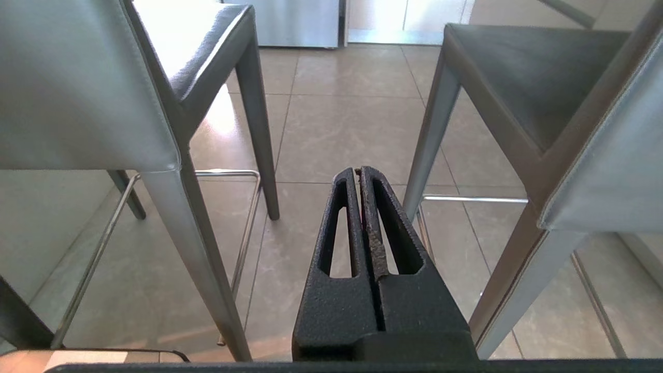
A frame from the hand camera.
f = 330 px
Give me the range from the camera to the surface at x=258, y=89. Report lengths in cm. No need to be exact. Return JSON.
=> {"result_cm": 64}
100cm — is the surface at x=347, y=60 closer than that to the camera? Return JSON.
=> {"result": false}
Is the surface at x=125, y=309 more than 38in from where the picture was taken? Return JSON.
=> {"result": false}
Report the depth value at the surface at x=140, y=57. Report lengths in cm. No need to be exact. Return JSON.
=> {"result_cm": 24}
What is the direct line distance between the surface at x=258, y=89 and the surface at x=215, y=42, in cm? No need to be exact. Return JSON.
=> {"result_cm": 22}
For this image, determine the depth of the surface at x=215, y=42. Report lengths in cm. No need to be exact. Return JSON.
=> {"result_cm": 43}
